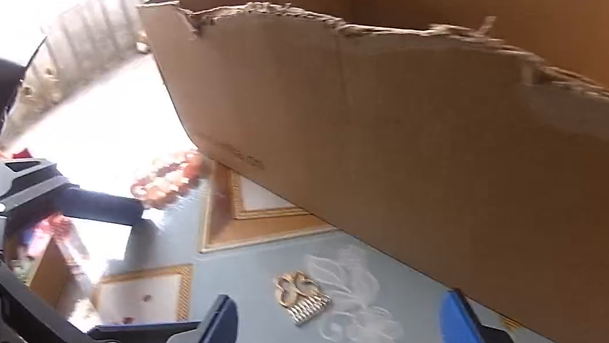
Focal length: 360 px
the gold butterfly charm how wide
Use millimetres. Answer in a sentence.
The gold butterfly charm measures 18 millimetres across.
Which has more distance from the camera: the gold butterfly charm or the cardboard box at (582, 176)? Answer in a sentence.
Between the cardboard box at (582, 176) and the gold butterfly charm, the greater distance from the camera belongs to the gold butterfly charm.
